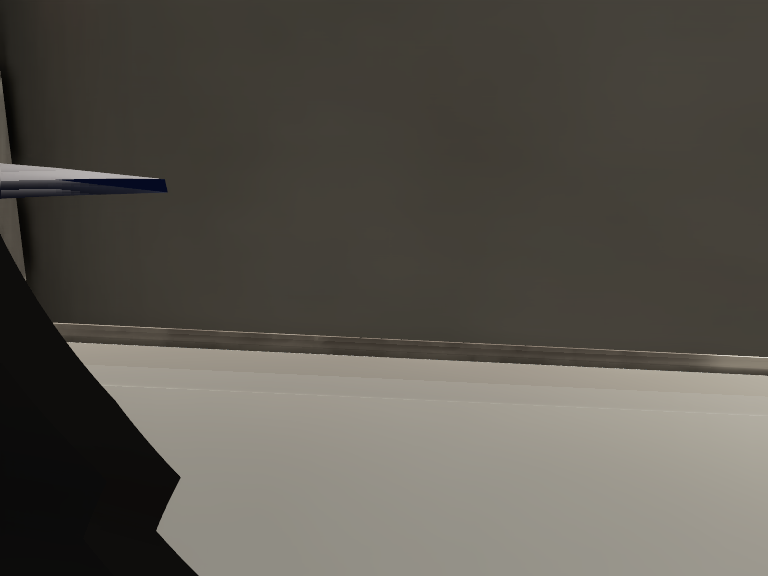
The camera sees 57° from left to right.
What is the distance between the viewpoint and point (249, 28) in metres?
0.255

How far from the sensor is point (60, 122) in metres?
0.265

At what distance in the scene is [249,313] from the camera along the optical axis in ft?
0.959

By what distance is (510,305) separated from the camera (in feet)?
0.958

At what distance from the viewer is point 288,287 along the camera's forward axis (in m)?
0.289

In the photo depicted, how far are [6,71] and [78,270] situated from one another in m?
0.079

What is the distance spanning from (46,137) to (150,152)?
0.039m

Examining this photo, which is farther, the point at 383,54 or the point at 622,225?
the point at 622,225

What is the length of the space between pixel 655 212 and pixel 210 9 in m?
0.186

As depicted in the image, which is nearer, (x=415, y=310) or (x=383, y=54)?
(x=383, y=54)

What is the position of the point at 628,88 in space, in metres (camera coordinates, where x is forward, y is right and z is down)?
(0.263, 0.091, -0.075)

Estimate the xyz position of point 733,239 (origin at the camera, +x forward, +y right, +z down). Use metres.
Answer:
(0.283, 0.141, -0.020)

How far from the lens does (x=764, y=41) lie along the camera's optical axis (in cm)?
25.8

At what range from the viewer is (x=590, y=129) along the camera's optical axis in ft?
0.879

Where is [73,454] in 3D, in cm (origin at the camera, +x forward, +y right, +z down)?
(1.8, -0.8, 0.4)

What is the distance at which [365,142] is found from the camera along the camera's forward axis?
26.9 cm

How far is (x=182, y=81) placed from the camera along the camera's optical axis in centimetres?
26.1

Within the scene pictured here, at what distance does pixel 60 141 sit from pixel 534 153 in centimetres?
18.1

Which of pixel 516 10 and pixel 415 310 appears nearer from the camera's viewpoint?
pixel 516 10

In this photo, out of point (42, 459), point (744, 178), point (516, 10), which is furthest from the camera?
point (744, 178)

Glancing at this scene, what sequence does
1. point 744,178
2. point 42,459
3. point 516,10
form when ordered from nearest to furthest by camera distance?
point 42,459 < point 516,10 < point 744,178

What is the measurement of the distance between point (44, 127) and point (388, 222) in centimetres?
13.6

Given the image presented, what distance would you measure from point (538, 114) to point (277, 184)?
0.103 m
